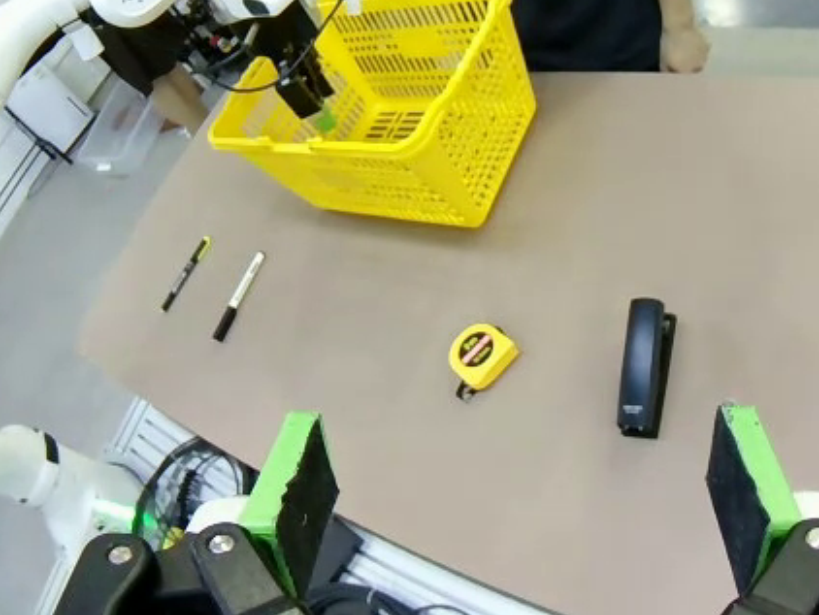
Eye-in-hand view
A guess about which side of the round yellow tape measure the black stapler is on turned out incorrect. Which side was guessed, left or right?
left
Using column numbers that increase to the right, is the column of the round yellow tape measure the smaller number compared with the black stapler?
yes
